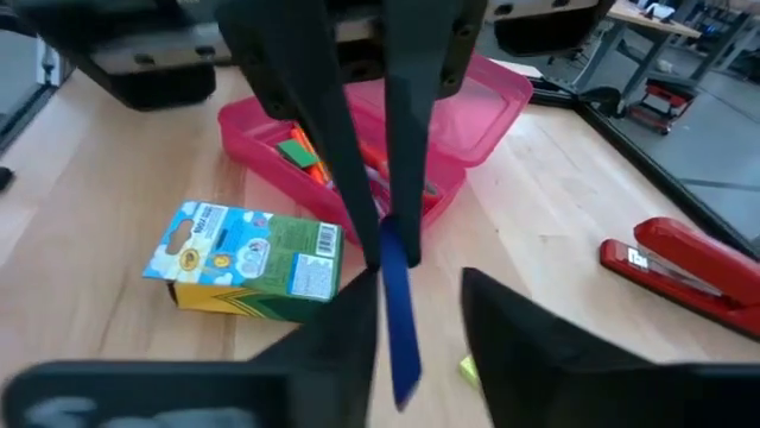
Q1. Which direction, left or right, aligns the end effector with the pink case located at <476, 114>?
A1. Right

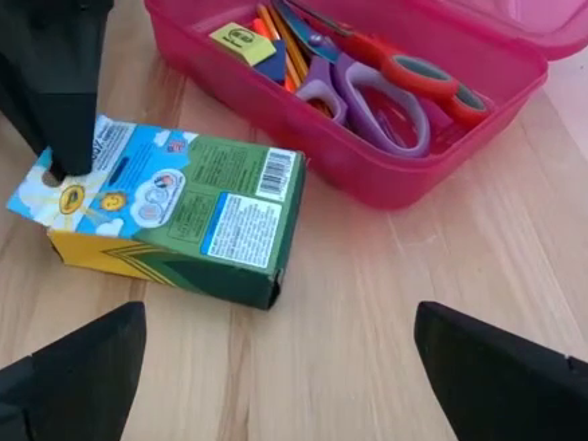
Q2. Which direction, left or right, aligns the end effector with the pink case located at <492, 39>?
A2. Right

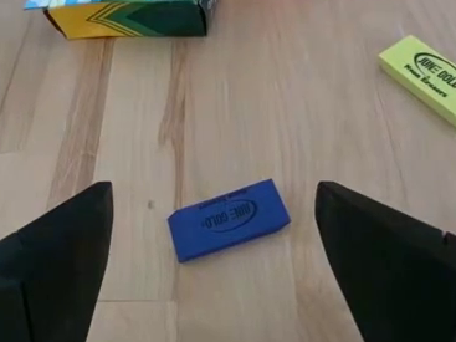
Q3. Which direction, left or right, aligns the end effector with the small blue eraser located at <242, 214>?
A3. Right

